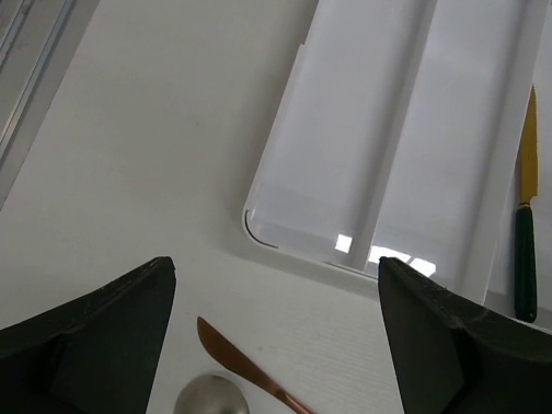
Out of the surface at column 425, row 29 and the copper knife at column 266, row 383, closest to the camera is the copper knife at column 266, row 383.
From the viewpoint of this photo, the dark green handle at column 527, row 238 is 29.9 cm away.
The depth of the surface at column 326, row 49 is 32.5 cm.
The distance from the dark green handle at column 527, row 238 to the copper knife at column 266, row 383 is 21.1 cm.
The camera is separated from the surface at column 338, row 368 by 28.8 cm.
